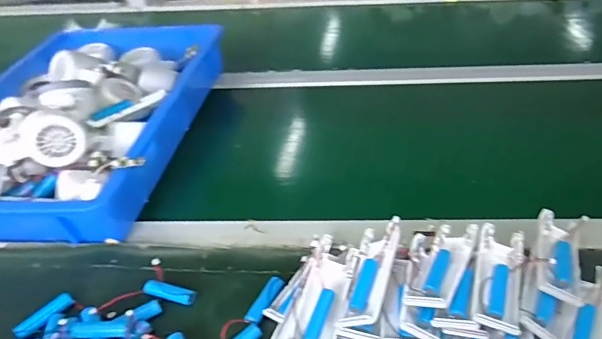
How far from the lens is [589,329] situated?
35.6cm

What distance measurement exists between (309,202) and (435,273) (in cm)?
46.3

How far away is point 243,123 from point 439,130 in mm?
365

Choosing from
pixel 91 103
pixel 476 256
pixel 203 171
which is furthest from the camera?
pixel 203 171

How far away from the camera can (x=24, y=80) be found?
76.4 centimetres

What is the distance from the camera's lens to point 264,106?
2.911ft

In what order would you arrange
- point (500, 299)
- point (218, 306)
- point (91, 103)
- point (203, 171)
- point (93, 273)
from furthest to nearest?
point (203, 171) > point (91, 103) > point (93, 273) > point (218, 306) > point (500, 299)

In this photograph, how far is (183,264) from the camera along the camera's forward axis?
1.708 feet

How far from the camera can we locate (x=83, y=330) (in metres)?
0.469

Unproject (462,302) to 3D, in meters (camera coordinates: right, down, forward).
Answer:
(0.137, 0.113, 0.379)

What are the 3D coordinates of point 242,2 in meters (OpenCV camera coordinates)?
(-0.123, -0.374, 1.114)

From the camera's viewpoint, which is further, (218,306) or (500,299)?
(218,306)

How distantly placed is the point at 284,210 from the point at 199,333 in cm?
38.7

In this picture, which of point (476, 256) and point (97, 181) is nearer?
point (476, 256)

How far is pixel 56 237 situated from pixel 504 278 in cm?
46.4

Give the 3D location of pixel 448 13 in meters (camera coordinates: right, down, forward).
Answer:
(0.340, -0.358, 1.055)

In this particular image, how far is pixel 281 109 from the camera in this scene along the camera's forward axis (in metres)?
0.883

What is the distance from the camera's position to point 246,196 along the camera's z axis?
84.1cm

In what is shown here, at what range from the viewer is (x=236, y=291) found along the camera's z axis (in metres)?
0.491

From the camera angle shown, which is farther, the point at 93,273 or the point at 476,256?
the point at 93,273

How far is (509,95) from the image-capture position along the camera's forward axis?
35.91 inches

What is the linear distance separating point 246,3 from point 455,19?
476mm

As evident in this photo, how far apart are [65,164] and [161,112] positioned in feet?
0.392
